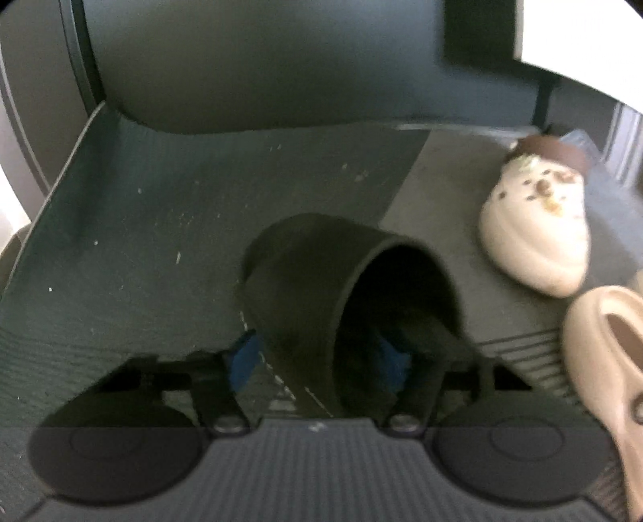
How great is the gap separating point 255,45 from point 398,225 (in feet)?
1.152

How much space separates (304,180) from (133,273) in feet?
0.671

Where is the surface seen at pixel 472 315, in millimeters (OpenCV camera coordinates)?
(108, 34, 191)

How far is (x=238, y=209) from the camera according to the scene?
29.8cm

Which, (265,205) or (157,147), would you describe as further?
(157,147)

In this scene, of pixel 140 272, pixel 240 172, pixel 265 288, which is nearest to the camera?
pixel 265 288

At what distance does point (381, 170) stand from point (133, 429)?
0.333m

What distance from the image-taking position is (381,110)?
0.445 metres

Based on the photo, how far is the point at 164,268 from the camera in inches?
9.82

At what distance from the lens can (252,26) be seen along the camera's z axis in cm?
32.9

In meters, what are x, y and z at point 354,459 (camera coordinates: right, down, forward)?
(0.007, 0.036, 0.048)

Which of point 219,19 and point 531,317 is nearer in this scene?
point 531,317

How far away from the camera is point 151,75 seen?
357 mm

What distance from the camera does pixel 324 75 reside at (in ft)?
1.310

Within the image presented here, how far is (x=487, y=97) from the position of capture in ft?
1.372

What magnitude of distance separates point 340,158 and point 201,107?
26.2 cm

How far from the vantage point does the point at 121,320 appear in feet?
0.695

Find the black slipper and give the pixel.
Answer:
(322, 289)
